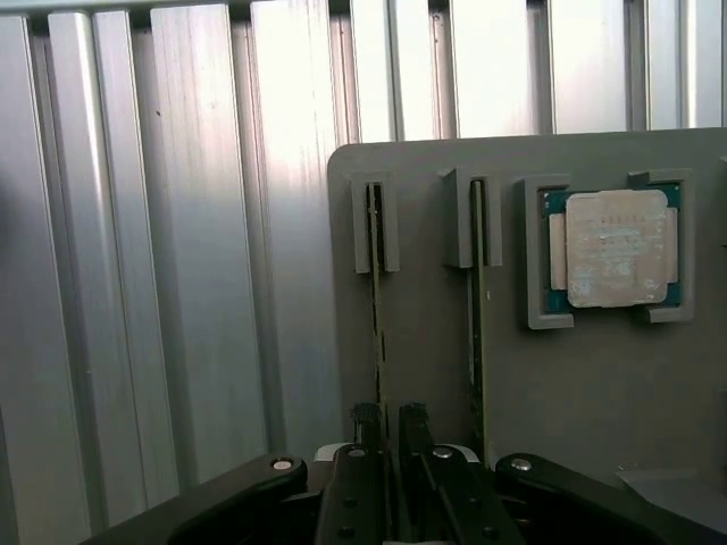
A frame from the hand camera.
Question: Pixel <695, 24> further away than the ram seen at <377, 308>?
Answer: Yes.

Question: the camera and the slatted metal table seen at <205, 284> less than 3 in apart?
Answer: No.

Question: From the slatted metal table seen at <205, 284>, how far is the ram seen at <377, 308>? Measure in inches. Round it. Use a full sentence.
Answer: The slatted metal table seen at <205, 284> and the ram seen at <377, 308> sit about 3 in from each other.

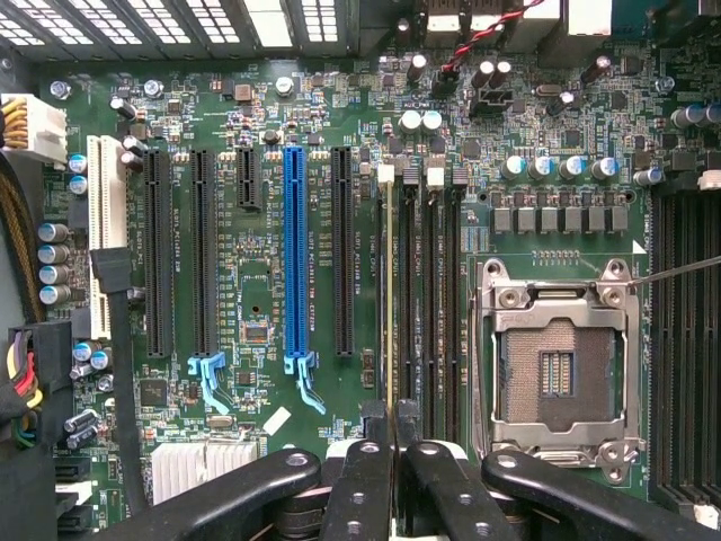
Question: the camera and pixel <204, 303> less than 5 in apart?
Answer: No.

Question: From pixel <486, 242>, how far is pixel <653, 401>? Measure in inches. Round it. Use a full sentence.
Answer: Pixel <486, 242> and pixel <653, 401> sit about 4 in from each other.

